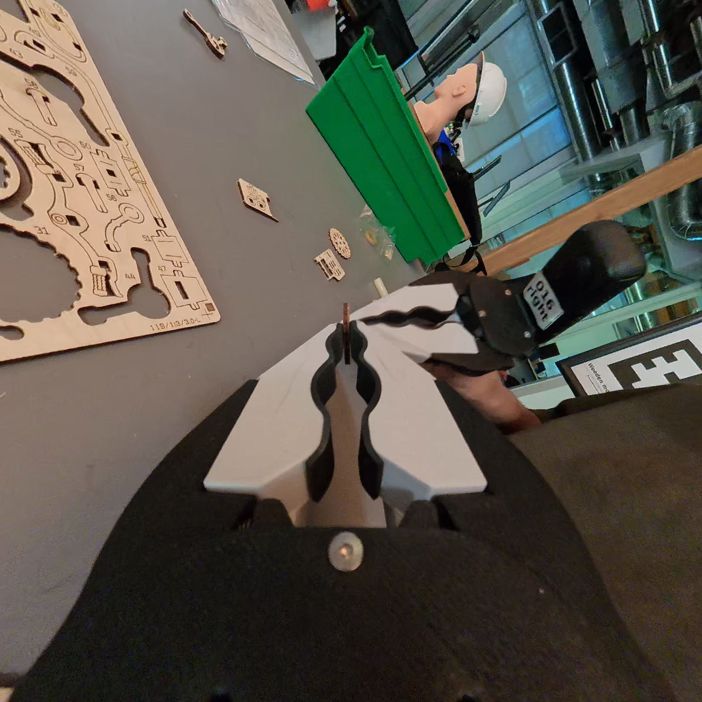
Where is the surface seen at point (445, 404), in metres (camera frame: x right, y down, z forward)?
(0.028, 0.016, 0.086)

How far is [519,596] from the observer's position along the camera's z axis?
0.045 meters

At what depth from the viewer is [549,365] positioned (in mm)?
4071

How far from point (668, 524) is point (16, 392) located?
342mm

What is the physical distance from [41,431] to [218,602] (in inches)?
3.26

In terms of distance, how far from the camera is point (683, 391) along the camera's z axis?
292mm

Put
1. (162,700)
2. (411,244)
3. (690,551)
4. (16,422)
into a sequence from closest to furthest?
1. (162,700)
2. (16,422)
3. (690,551)
4. (411,244)

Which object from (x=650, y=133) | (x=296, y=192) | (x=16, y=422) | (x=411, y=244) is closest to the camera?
(x=16, y=422)

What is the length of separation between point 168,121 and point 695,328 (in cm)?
97.9

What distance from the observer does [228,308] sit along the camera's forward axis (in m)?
0.159

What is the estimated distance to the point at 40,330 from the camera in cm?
9.1

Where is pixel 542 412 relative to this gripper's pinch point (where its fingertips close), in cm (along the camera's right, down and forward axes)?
(24.3, 9.3, 22.3)

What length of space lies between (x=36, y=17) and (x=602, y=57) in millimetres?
5727

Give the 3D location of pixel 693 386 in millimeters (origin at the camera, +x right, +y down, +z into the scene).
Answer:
(341, 35, 294)

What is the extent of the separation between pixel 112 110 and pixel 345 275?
193 millimetres

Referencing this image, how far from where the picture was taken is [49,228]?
10.3 centimetres

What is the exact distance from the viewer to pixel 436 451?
0.072 meters

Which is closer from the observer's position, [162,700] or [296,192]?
[162,700]

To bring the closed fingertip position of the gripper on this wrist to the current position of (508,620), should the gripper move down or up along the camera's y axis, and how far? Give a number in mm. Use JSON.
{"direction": "down", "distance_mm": 54}

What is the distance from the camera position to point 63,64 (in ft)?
0.425

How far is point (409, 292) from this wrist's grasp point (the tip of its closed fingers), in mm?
90

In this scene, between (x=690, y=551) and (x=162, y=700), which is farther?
(x=690, y=551)

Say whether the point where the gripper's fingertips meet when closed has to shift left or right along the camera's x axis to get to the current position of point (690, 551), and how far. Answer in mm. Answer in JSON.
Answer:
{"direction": "right", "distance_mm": 205}

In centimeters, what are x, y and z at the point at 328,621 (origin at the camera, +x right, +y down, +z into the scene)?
(-0.3, 3.9, 4.3)

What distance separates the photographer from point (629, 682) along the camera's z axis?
4.0 centimetres

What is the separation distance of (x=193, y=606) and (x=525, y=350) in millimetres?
247

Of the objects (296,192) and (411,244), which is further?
(411,244)
